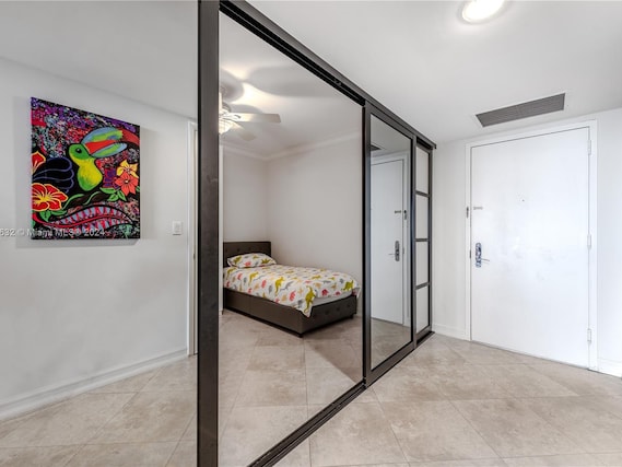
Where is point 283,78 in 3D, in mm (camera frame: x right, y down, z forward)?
(-229, -1335, 2305)

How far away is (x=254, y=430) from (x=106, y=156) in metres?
1.86

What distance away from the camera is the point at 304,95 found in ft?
8.69

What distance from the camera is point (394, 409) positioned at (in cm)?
186

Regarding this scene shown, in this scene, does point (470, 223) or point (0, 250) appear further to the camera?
point (470, 223)

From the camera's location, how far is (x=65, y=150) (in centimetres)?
139

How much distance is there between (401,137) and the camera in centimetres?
270

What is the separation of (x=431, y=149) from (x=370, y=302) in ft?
7.23

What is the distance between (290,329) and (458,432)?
2.05 metres

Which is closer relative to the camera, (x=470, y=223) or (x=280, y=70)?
(x=280, y=70)

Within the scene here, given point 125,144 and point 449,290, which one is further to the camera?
point 449,290

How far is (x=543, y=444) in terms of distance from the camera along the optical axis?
154 cm

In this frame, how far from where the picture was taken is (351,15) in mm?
1341

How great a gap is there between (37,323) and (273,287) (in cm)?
233

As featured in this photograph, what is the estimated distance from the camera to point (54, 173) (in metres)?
1.34

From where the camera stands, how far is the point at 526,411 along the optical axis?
183cm

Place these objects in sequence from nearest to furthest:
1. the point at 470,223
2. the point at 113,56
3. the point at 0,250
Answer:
the point at 0,250, the point at 113,56, the point at 470,223

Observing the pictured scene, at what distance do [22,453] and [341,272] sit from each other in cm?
335

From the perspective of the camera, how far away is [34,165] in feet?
4.15

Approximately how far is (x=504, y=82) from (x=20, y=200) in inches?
116

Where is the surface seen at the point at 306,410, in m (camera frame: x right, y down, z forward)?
(-0.03, 1.22, 1.84)

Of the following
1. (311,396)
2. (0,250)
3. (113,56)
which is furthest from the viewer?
(311,396)

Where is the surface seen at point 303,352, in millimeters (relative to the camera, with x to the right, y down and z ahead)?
(-74, 1249, 2808)
